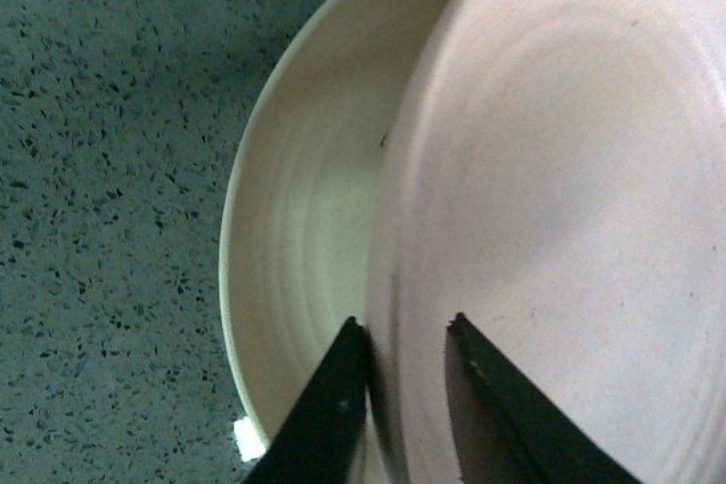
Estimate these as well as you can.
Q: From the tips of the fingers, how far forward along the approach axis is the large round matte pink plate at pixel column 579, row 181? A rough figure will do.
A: The large round matte pink plate at pixel column 579, row 181 is 0.05 m ahead.
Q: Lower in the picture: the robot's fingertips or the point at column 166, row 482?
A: The point at column 166, row 482 is lower in the picture.
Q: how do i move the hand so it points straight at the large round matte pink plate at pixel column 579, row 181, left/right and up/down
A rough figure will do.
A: Shift it 0.05 m right and 0.01 m up.
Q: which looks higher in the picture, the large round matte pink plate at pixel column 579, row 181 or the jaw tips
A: The large round matte pink plate at pixel column 579, row 181 is higher in the picture.
